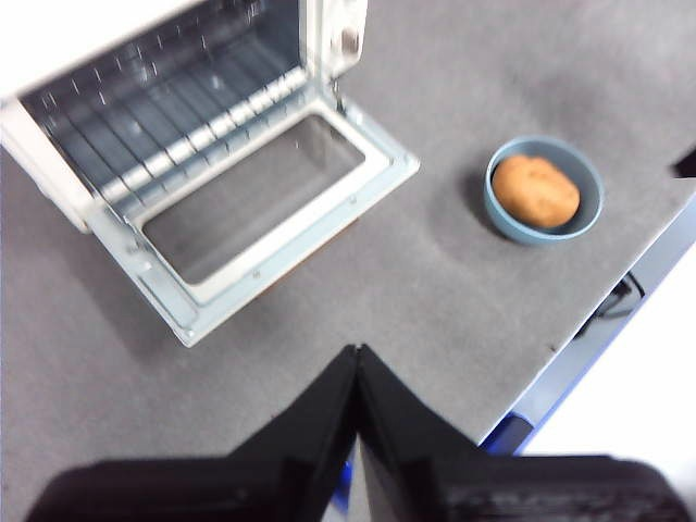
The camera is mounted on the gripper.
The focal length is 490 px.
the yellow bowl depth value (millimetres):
Not in the image.
bowl in view:
Y.
